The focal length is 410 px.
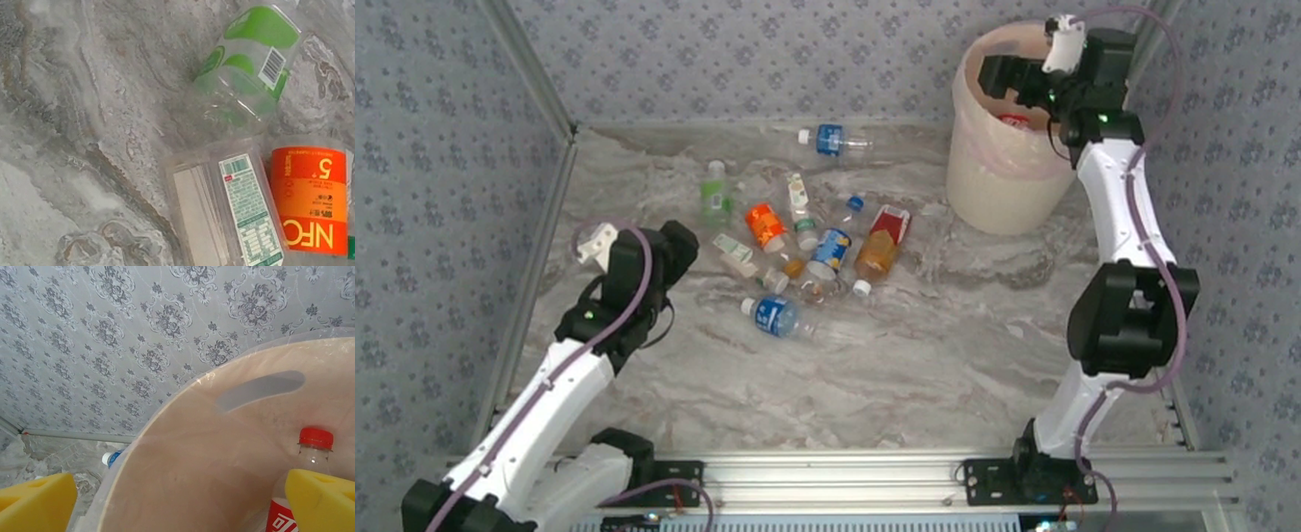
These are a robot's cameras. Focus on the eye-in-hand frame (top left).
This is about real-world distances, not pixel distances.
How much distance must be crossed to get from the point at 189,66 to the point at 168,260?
15.1 centimetres

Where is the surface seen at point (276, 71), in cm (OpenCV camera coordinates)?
(7.5, -4.7, 30.6)

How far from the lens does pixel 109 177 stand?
11.03 inches

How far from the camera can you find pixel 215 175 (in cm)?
25.9

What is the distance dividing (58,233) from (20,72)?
0.345 feet

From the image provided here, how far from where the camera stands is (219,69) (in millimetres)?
297

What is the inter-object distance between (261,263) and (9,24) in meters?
0.223

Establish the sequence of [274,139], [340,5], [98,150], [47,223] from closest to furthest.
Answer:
[47,223], [98,150], [274,139], [340,5]

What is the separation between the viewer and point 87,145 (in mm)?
277

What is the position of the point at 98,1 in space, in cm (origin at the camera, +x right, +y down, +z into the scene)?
(-6.1, -10.1, 30.6)

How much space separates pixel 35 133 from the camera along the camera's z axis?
0.856 feet

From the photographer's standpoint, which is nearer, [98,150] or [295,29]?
[98,150]

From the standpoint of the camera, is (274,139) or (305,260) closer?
(305,260)

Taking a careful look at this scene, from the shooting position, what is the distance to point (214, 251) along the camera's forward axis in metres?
0.258

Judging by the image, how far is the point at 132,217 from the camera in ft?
0.928

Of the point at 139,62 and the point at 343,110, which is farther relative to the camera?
the point at 343,110

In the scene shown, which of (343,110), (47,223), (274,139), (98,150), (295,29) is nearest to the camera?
(47,223)

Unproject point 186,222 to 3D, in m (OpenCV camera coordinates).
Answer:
(0.006, 0.059, 0.274)

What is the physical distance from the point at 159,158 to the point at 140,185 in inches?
1.02

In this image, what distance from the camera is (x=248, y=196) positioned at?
26.3cm

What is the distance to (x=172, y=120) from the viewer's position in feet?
1.040

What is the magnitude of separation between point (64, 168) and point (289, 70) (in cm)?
18.4

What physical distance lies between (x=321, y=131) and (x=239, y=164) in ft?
0.582
